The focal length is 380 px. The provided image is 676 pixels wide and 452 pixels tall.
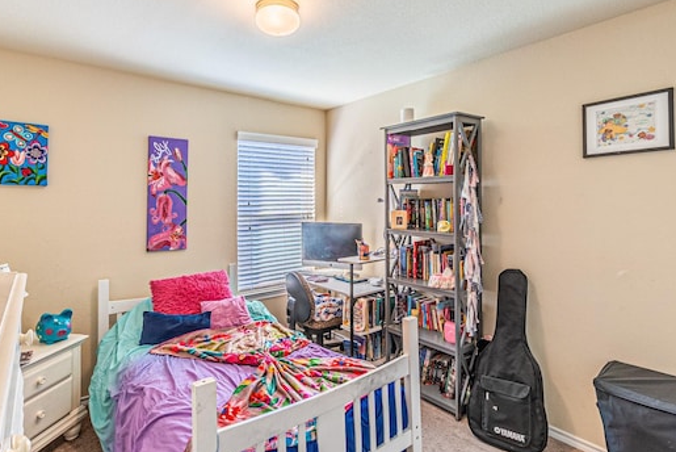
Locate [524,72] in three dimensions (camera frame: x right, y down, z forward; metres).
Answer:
(1.23, -1.01, 2.53)

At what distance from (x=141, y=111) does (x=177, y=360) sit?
194 centimetres

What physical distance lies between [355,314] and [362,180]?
1.33 metres

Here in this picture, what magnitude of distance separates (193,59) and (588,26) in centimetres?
251

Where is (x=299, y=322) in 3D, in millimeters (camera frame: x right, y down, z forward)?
(-320, 792, 3142)

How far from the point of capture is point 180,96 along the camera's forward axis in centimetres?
311

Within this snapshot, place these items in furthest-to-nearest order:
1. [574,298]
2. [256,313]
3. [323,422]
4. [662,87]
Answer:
[256,313] > [574,298] > [662,87] > [323,422]

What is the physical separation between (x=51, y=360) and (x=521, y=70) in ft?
11.5

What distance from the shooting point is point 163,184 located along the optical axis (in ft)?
9.96

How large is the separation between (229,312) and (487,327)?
1874 mm

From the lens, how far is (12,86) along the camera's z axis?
2372 mm

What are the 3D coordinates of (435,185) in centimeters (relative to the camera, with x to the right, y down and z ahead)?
(77, -33, 308)

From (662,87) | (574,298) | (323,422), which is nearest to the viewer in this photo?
(323,422)

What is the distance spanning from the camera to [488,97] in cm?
273

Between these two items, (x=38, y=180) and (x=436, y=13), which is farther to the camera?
(x=38, y=180)

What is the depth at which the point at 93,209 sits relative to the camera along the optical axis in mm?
2727

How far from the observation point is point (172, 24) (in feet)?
6.82

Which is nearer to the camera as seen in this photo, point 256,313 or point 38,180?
point 38,180

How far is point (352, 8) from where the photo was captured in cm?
196

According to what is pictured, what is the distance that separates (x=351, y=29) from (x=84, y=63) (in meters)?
1.96

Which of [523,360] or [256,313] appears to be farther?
[256,313]

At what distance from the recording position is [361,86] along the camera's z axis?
3297 mm

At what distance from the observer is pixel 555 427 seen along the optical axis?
2491mm
